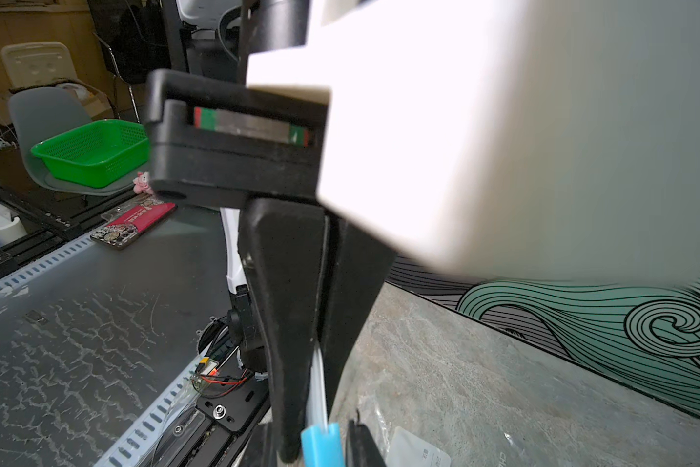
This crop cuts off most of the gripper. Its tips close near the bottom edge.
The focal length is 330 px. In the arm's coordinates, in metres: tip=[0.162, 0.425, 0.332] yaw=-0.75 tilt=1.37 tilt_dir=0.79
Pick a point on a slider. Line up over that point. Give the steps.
Slider: at (324, 459)
Spot straight below the gripper: (316, 443)
Offset right in the image ≈ 0.002 m
Offset up in the image ≈ -0.005 m
Image right, in the arm's axes = (cos(yaw), sin(yaw)) = (cos(-0.75), sin(-0.75)) = (0.732, -0.682)
Image up, in the arm's axes = (-sin(yaw), cos(yaw)) = (0.682, 0.732)
Move = offset right * image right + offset up * image up = 0.002 * (0.732, -0.682) + (-0.005) * (0.682, 0.732) = (-0.002, -0.005) m
Target = tip + move = (0.162, 0.425) + (-0.002, -0.005) = (0.160, 0.420) m
Distance to move = sqrt((-0.002)^2 + (-0.005)^2) = 0.005 m
Lined up before moving (within 0.02 m)? 0.005 < 0.02, so yes
